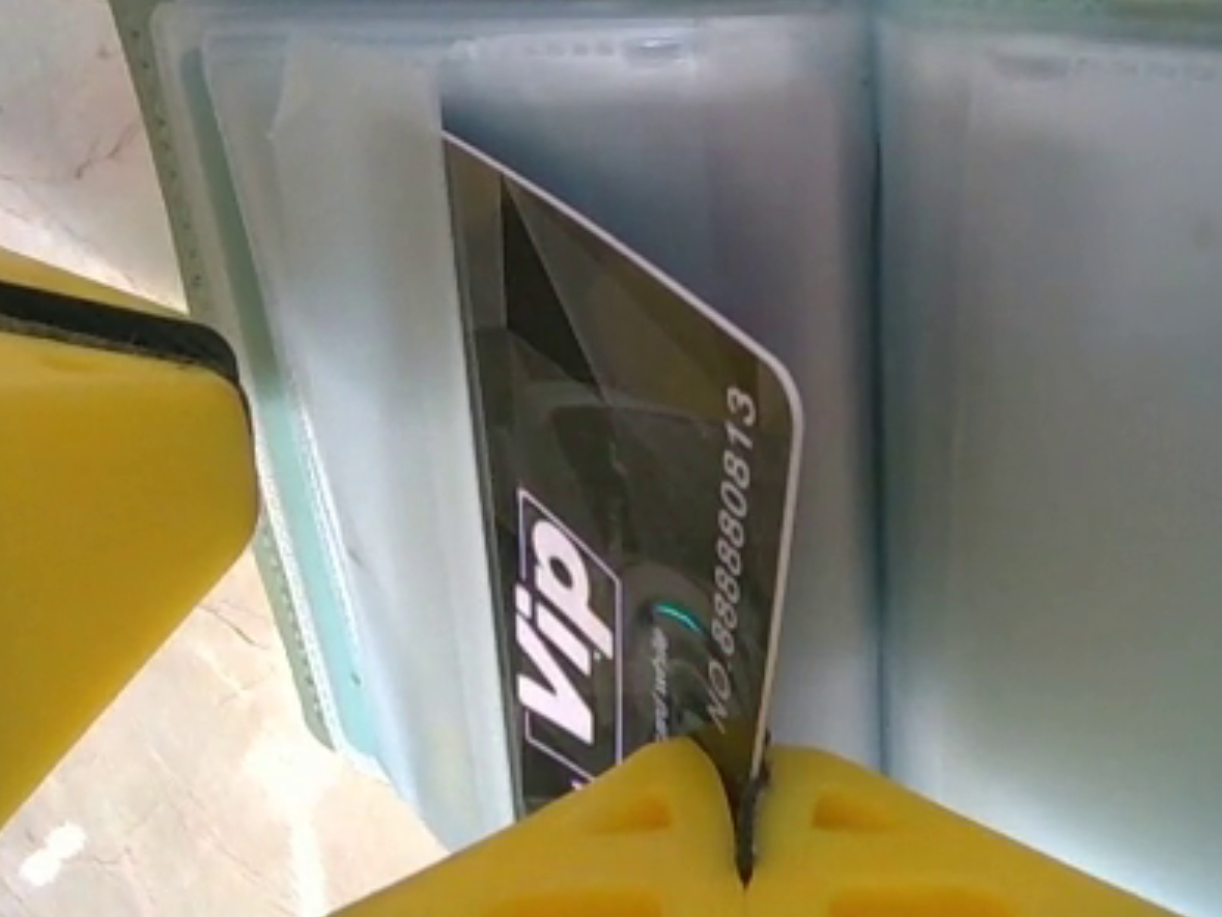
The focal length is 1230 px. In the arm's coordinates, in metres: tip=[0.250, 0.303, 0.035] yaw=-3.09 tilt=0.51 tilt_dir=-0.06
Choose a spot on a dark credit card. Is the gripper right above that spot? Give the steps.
Dark credit card: at (620, 452)
Spot straight below the gripper: (821, 715)
Offset right in the picture ≈ -0.014 m
Offset up in the picture ≈ 0.026 m
Picture right, in the arm's axes = (cos(yaw), sin(yaw)) = (cos(-3.09), sin(-3.09)) = (-0.999, -0.052)
Picture up, in the arm's axes = (-sin(yaw), cos(yaw)) = (0.052, -0.999)
Move = offset right · picture right + offset up · picture up = -0.014 · (-0.999, -0.052) + 0.026 · (0.052, -0.999) = (0.015, -0.025) m
Target = tip + move = (0.250, 0.303) + (0.015, -0.025) = (0.265, 0.278) m
Distance to move = √(0.015² + (-0.025)²) = 0.029 m
Lined up (within 0.02 m)? 0.029 ≥ 0.02, so no
